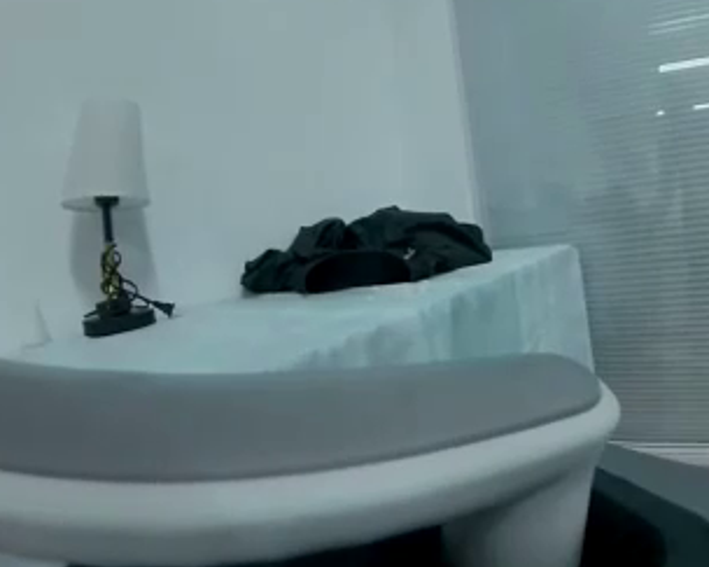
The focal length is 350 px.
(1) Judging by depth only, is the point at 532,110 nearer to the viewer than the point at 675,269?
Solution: no
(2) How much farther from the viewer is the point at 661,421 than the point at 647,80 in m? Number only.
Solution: 0.138
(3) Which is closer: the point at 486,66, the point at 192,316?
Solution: point at 192,316
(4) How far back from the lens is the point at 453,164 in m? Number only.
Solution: 1.106
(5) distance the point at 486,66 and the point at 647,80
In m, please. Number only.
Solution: 0.524
